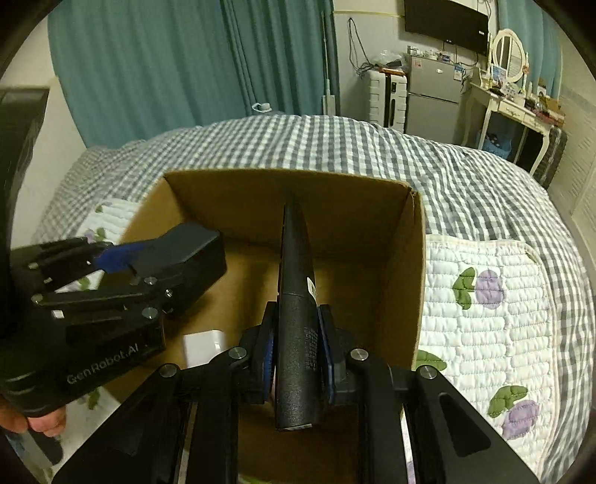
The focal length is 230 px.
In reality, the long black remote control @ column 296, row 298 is 18 millimetres wide.
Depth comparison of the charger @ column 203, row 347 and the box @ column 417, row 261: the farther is the charger.
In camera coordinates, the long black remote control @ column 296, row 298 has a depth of 105 millimetres.
